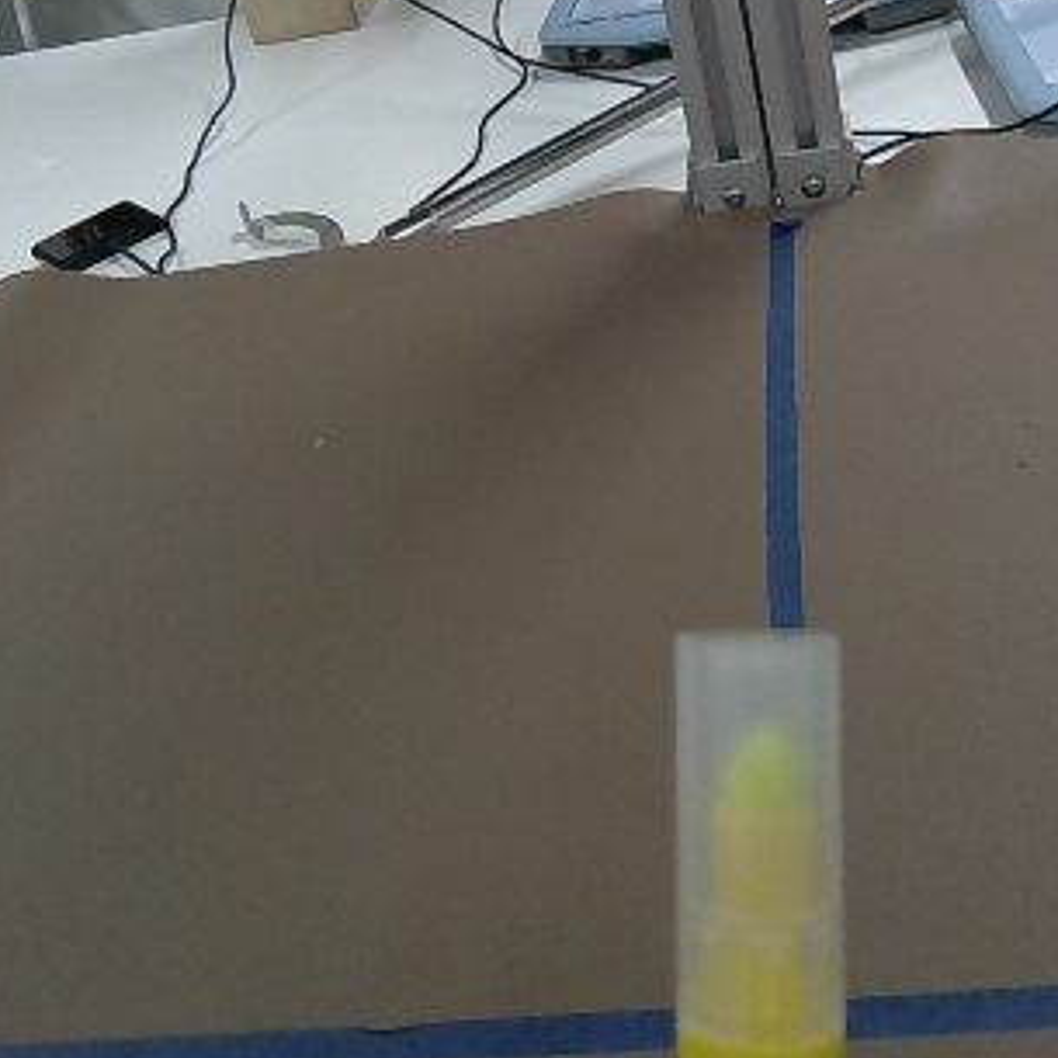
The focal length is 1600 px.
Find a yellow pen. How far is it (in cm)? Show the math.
Location: (757, 692)
Edges: (678, 886), (837, 886)
Apparent span = 837 - 678 = 159 px
Actual span ≈ 1.5 cm
Depth = focal length · actual span / apparent span = 1600 · 1.5 / 159 = 15.1 cm
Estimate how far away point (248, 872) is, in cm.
41.7
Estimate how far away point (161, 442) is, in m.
0.611
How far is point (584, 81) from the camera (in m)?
1.108
